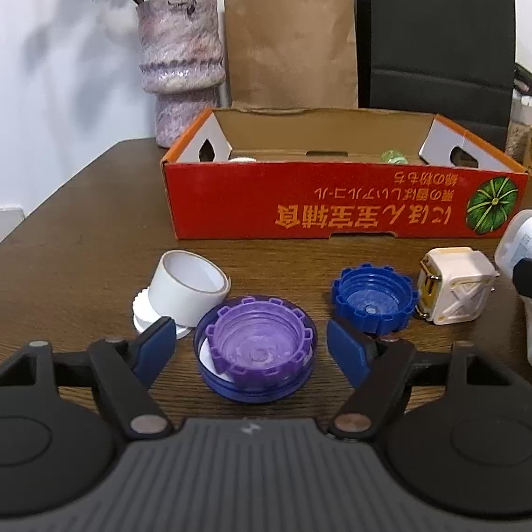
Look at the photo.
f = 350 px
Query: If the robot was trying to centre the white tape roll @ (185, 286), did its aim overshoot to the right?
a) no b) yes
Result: b
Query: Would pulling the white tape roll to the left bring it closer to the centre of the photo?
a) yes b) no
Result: b
